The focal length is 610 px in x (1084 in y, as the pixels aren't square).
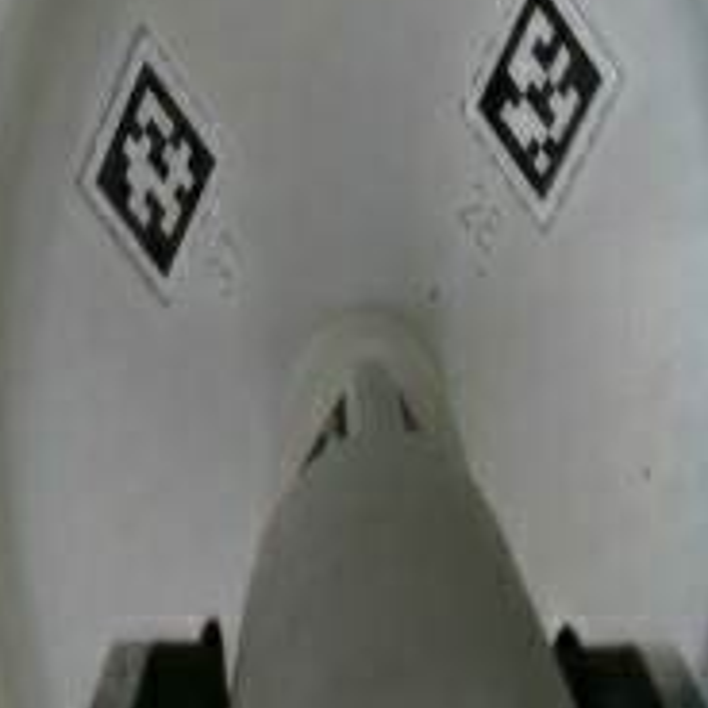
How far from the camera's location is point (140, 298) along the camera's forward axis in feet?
0.47

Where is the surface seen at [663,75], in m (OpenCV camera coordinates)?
(0.070, -0.035, 0.138)

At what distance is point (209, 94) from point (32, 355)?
5.5 cm

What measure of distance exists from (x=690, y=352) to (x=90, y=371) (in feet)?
0.46

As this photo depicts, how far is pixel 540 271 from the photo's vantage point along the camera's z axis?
0.14m

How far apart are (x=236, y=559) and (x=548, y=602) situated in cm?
7.6

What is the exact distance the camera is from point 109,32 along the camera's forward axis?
13.7 centimetres

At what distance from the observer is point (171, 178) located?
14.0 cm

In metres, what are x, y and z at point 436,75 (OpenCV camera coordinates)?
(0.019, -0.035, 0.137)

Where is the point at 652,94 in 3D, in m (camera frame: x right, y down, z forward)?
(0.067, -0.033, 0.138)

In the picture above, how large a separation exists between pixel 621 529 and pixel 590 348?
26 millimetres

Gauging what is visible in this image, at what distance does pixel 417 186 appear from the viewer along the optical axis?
14.0 cm

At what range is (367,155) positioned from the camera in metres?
0.14

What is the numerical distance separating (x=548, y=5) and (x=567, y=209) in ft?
0.09

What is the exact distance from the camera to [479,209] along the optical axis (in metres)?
0.14

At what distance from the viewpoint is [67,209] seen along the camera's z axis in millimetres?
141

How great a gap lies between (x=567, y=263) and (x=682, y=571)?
2.01 inches

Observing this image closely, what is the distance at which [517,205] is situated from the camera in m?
0.14
